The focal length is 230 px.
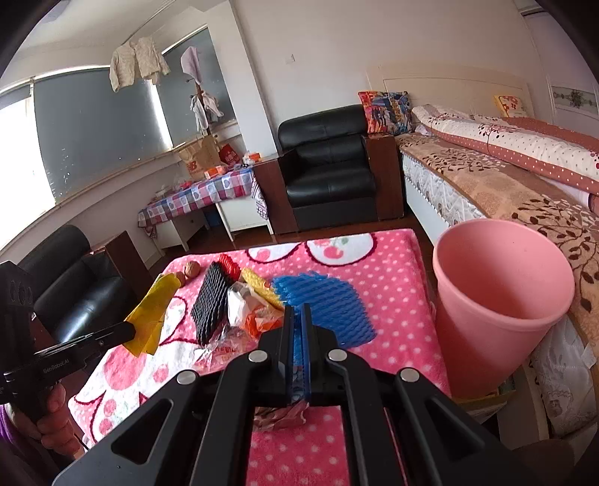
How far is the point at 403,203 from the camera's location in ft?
4.428

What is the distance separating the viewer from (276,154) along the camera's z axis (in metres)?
1.610

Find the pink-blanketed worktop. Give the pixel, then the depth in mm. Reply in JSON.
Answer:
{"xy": [393, 273], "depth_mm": 291}

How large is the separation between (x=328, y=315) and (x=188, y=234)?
211.7 cm

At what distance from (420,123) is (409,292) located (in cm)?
174.1

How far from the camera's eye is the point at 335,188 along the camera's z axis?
4.374 ft

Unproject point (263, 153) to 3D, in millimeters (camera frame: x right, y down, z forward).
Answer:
(-306, -895, 1906)

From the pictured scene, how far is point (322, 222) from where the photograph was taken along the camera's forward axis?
1482mm

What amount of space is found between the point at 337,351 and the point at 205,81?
245.5 centimetres

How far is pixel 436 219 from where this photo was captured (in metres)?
0.815

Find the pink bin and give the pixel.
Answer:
[498,299]

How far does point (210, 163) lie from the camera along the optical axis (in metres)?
1.806

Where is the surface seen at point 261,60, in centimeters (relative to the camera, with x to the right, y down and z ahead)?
(-32.8, -173.0, 150.7)

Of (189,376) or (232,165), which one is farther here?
(232,165)

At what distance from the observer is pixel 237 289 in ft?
0.844

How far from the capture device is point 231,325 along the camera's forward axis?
0.240 m

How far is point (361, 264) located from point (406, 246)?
7.7 cm

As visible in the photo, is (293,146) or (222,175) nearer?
(222,175)
